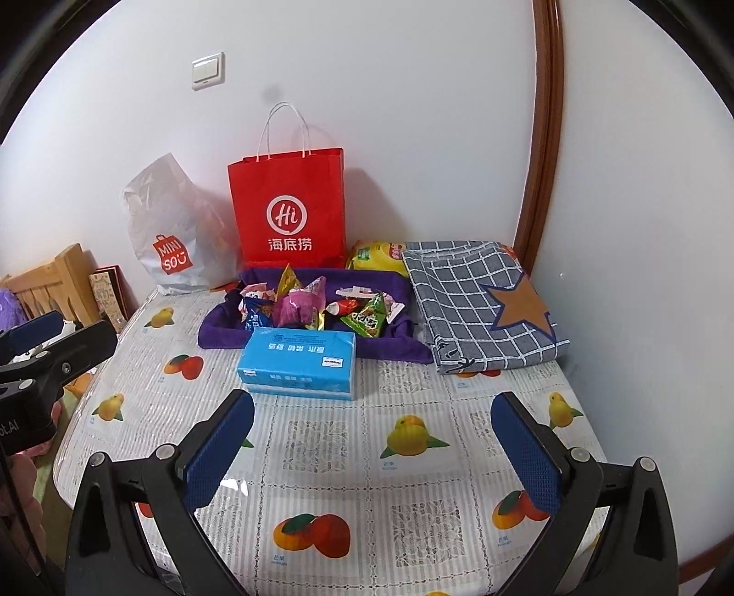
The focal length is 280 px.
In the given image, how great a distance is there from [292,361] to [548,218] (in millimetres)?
663

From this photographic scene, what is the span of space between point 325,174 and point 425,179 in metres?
0.259

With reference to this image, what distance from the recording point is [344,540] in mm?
223

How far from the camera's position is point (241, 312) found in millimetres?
457

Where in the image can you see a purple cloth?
(220, 333)

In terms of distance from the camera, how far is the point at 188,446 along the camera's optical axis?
0.066m

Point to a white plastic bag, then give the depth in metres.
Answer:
(172, 239), 0.468 metres

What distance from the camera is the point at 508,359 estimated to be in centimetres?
40.9

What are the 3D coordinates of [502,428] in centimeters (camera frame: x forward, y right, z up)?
(9.8, 5.2, -4.7)

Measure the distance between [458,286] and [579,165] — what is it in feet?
1.330

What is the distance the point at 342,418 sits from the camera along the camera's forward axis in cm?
35.3

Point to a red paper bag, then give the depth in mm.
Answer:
(288, 206), 508 mm

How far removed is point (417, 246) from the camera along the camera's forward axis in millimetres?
624

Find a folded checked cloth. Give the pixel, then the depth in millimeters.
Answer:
(486, 307), 514 millimeters

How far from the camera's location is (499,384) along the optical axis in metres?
0.398

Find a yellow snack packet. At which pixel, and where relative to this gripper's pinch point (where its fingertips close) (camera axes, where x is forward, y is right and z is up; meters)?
[374, 255], offset (0.485, 0.002, 0.161)

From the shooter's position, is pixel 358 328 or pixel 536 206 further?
pixel 536 206

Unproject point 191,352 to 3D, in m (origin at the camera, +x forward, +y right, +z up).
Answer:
(0.424, -0.323, -0.072)

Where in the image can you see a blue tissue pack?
[301,365]

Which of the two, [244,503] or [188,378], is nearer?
[244,503]

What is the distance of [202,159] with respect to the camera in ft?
1.708

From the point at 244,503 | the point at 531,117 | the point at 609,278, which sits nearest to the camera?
the point at 244,503

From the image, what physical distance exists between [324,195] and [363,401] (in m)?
0.370
